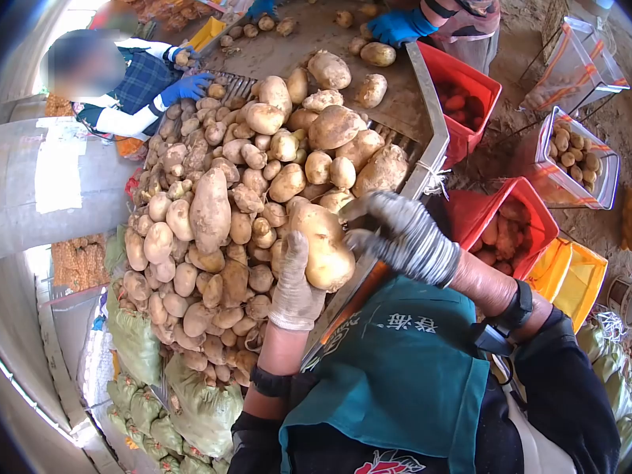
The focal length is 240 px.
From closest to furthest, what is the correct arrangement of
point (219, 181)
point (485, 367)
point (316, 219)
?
point (485, 367) → point (316, 219) → point (219, 181)

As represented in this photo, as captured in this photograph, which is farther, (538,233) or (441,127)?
(538,233)

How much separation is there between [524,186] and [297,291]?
56.0 centimetres

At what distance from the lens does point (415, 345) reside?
0.789 feet

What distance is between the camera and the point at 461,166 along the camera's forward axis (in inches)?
37.73

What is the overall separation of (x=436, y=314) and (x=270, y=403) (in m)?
0.269

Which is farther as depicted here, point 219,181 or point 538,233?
point 538,233

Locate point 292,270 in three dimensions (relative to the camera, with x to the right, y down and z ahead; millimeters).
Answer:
(-26, 37, 267)

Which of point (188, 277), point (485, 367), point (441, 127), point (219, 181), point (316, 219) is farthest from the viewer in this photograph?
point (188, 277)

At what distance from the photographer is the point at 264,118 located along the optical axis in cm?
41.8

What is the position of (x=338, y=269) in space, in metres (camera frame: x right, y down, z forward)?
(0.026, 0.037, 0.276)

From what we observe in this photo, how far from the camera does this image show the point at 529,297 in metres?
0.197

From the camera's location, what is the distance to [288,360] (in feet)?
0.960

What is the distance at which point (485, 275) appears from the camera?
8.66 inches

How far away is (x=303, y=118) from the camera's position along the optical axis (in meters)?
0.469

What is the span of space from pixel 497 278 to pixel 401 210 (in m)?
0.146

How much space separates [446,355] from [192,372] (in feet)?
2.576

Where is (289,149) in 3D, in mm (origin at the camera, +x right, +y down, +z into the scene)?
(-52, -166, 439)

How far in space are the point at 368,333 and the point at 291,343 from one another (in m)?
0.102

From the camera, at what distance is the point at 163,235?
0.420m

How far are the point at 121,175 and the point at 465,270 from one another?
106.75 inches

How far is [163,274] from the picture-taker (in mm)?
459
